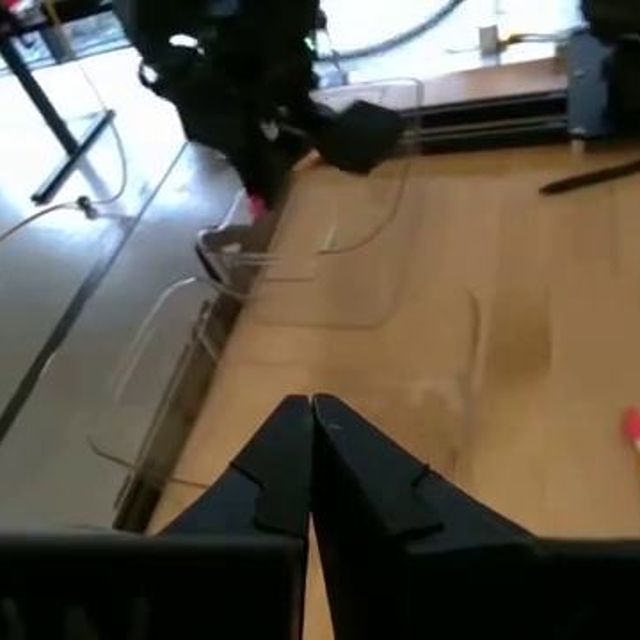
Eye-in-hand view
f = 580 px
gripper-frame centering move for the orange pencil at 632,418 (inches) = right by 9.6, down by 5.4
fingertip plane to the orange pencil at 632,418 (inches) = 9.9
